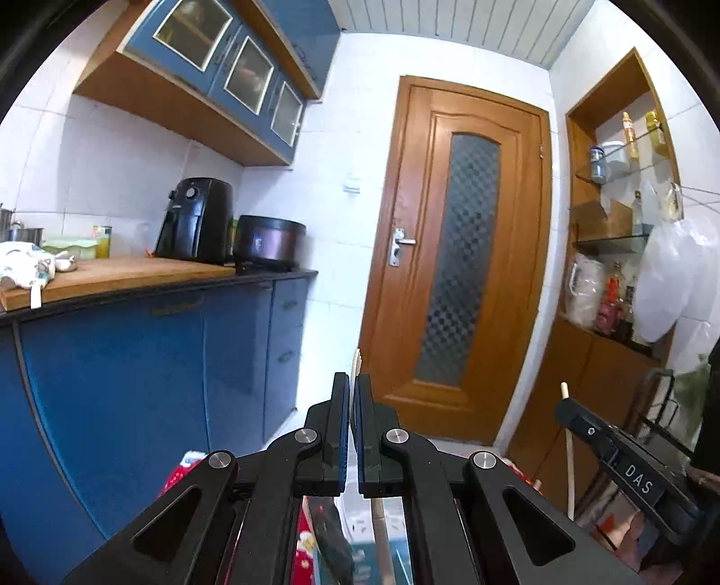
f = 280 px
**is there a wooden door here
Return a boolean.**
true

